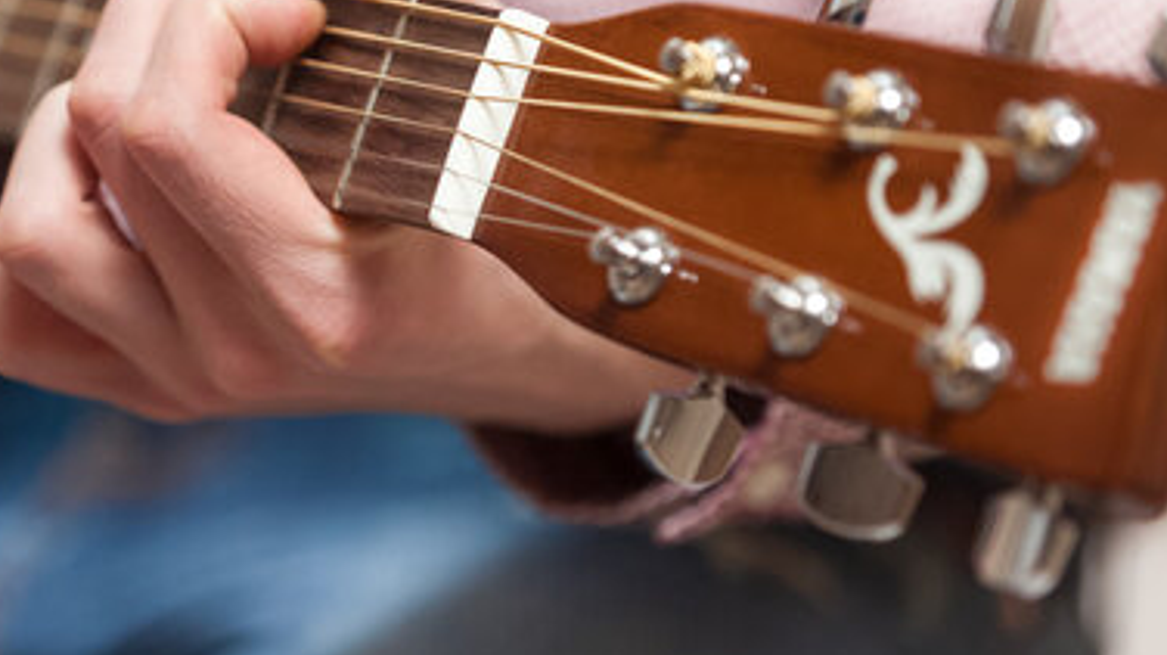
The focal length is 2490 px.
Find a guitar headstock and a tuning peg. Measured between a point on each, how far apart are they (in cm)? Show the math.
Guitar headstock: pixel (892, 231), depth ≈ 44.2 cm
Tuning peg: pixel (858, 488), depth ≈ 45.4 cm
Gap in the image plane ≈ 4.7 cm
Depth gap = 45.4 - 44.2 = 1.2 cm
Total distance = √(gap in the image plane² + depth gap²) = √(4.7² + 1.2²) = 4.9 cm
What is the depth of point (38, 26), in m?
0.632
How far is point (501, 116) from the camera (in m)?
0.498
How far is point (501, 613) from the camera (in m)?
0.681
